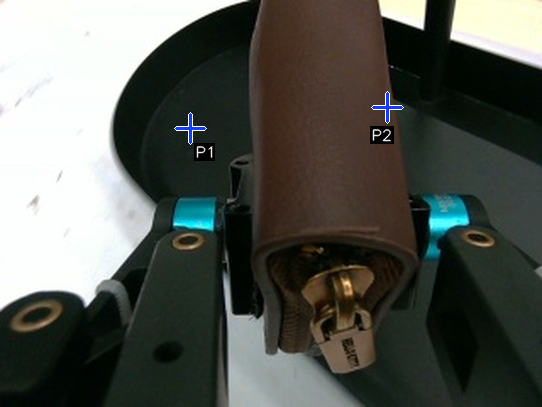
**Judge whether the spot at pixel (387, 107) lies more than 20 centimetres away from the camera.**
No.

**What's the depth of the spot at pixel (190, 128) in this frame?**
~23.0 centimetres.

